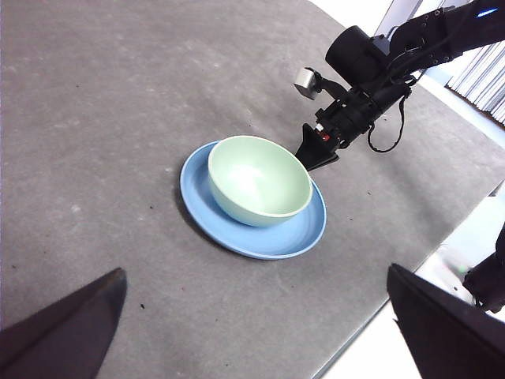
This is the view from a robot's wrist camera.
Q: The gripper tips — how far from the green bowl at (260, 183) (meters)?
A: 0.382
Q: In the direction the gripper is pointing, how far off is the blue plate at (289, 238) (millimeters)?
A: 302
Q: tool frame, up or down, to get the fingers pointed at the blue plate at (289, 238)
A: down
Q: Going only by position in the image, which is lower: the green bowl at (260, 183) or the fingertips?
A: the fingertips
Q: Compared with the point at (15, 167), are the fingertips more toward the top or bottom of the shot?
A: bottom
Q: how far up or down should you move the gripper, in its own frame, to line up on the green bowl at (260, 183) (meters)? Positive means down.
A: 0.097
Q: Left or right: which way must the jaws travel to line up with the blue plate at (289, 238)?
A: right
